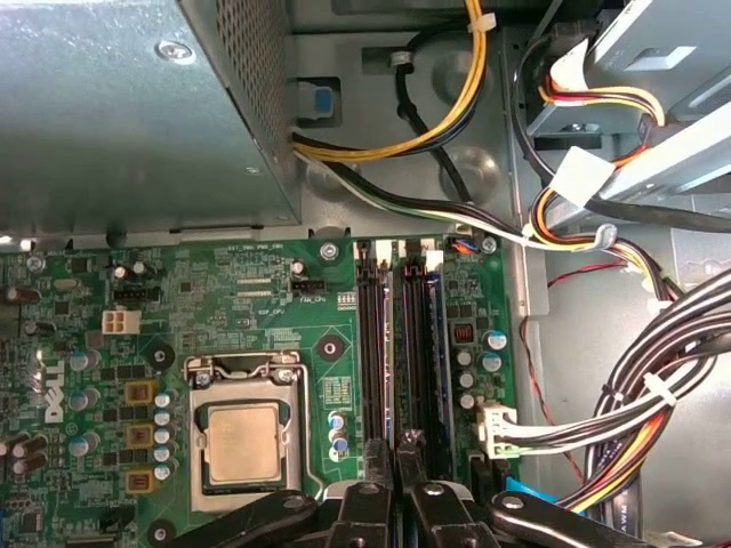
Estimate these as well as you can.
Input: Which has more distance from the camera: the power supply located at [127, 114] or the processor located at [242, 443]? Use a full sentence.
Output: Comparing the processor located at [242, 443] with the power supply located at [127, 114], the object at greater depth is the processor.
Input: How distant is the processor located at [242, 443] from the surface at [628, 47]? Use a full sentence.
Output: The estimated distance from the processor located at [242, 443] to the surface at [628, 47] is 8.1 inches.
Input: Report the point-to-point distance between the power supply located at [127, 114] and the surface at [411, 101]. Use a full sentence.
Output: The distance of the power supply located at [127, 114] from the surface at [411, 101] is about 6.1 inches.
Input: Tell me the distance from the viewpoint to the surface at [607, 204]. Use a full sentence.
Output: In camera coordinates, the surface at [607, 204] has a depth of 5.6 inches.
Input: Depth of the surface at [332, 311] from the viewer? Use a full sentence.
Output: The camera sees the surface at [332, 311] at a depth of 8.0 inches.
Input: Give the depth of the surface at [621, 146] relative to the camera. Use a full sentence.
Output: The surface at [621, 146] appears at a camera distance of 8.7 inches.
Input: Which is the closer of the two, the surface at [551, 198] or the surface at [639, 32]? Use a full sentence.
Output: When the surface at [551, 198] and the surface at [639, 32] are compared by distance to the camera, the closer is the surface at [639, 32].
